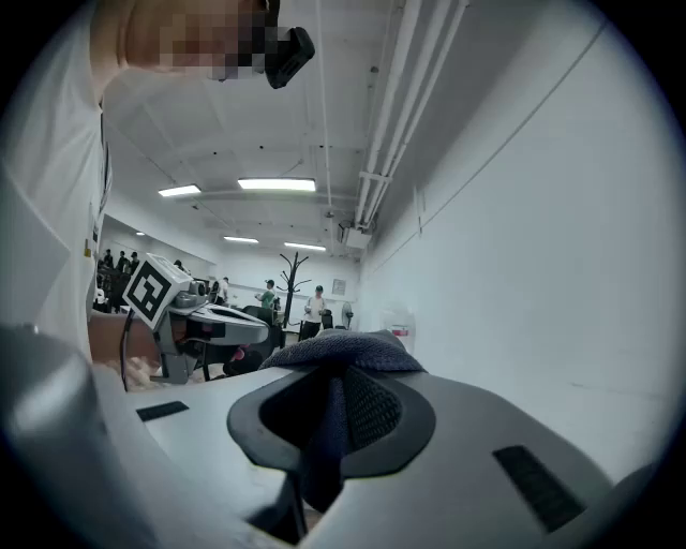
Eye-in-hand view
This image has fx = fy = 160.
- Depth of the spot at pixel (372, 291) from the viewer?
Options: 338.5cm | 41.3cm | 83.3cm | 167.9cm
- 338.5cm
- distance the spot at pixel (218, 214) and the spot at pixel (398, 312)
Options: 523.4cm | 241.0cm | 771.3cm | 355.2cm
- 523.4cm
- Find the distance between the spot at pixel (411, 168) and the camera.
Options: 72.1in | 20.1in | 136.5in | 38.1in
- 72.1in
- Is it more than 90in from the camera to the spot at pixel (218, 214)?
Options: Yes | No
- Yes
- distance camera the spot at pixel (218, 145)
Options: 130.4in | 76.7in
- 76.7in
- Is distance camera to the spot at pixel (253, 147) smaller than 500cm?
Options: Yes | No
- Yes
